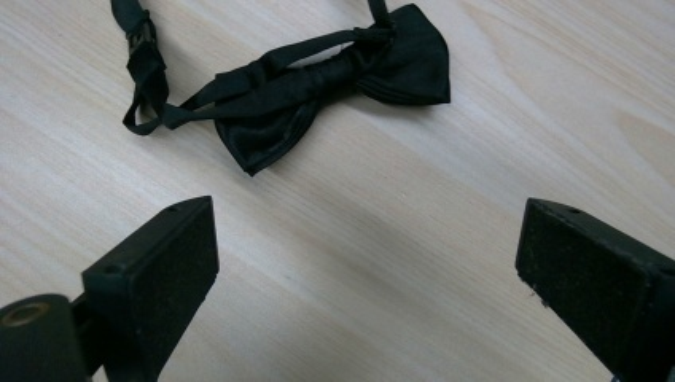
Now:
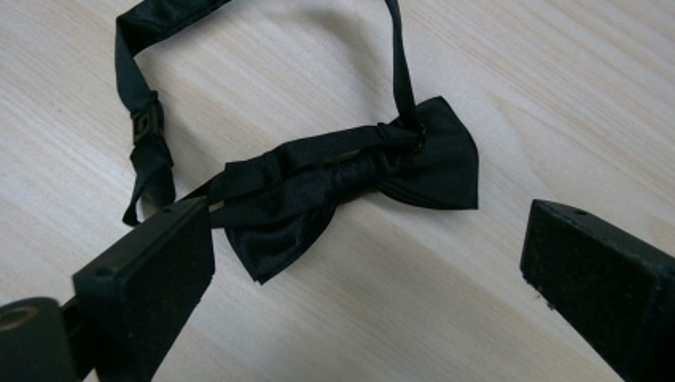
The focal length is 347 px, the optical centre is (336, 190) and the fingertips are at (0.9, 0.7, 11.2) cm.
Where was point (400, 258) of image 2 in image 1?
[381, 157]
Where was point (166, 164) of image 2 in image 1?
[159, 66]
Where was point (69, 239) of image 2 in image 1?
[76, 153]
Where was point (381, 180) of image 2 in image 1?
[357, 78]
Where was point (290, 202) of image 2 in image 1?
[275, 99]
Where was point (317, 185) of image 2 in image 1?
[299, 84]
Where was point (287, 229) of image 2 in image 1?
[274, 126]
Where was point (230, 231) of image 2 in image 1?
[219, 125]
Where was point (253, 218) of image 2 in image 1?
[241, 113]
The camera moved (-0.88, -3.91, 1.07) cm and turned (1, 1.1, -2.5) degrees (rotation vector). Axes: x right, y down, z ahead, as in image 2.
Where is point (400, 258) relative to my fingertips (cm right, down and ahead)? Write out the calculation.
Match in image 1: (381, 157)
Lens distortion: small
Without the rotation = (381, 157) rotated by (-1, -1.1, 2.5) degrees = (375, 165)
Parallax in y = 165 - 258 = -93 px
Pixels from centre = 165 - 190 = -25 px
Depth = (focal length * move down - pixels from centre * move ahead) / parallax = (347 * (-3.91) - (-25) * 1.07) / (-93) = (-1356.77 - (-26.75)) / (-93) = -1330.02 / (-93) = 14.3 cm
Right of the camera = (x - centre x) * depth / focal length = (400 - 336) * 14.3 / 347 = 2.6 cm
Down from the camera = (y - centre y) * depth / focal length = (258 - 190) * 14.3 / 347 = 2.8 cm
Offset = (right, down, depth) - fingertips = (2.6, 2.8, 14.3) - (0.9, 0.7, 11.2) = (1.7, 2.1, 3.1) cm
If I closed now, would that point be between the fingertips? no
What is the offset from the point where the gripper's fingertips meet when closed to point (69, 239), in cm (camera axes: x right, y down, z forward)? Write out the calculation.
Match in image 1: (76, 153)
Lens distortion: small
Without the rotation = (76, 153) rotated by (-1, -1.1, 2.5) degrees = (68, 147)
Parallax in y = 147 - 239 = -92 px
Pixels from centre = 147 - 190 = -43 px
Depth = (focal length * move down - pixels from centre * move ahead) / parallax = (347 * (-3.91) - (-43) * 1.07) / (-92) = (-1356.77 - (-46.01)) / (-92) = -1310.76 / (-92) = 14.2 cm
Right of the camera: about -11.1 cm
Down from the camera: about 2.0 cm
Offset = (right, down, depth) - fingertips = (-11.1, 2.0, 14.2) - (0.9, 0.7, 11.2) = (-12.0, 1.3, 3.0) cm
If I closed now, would that point be between the fingertips? no
